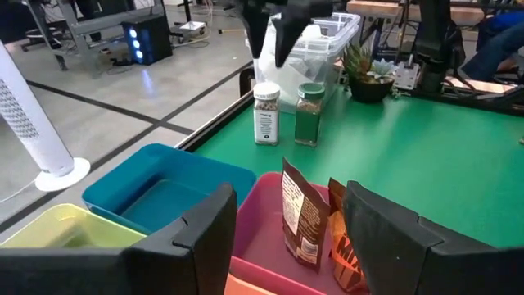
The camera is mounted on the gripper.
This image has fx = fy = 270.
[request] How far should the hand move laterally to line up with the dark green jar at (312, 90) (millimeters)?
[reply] right: 68 mm
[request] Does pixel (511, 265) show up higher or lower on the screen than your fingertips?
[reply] lower
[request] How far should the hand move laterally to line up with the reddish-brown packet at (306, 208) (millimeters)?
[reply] right: 29 mm
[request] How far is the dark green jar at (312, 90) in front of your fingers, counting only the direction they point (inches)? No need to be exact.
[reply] 14 in
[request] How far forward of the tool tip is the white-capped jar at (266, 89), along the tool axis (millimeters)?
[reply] 362 mm
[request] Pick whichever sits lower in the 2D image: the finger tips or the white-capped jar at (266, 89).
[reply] the finger tips
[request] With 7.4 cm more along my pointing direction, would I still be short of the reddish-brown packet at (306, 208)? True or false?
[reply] true
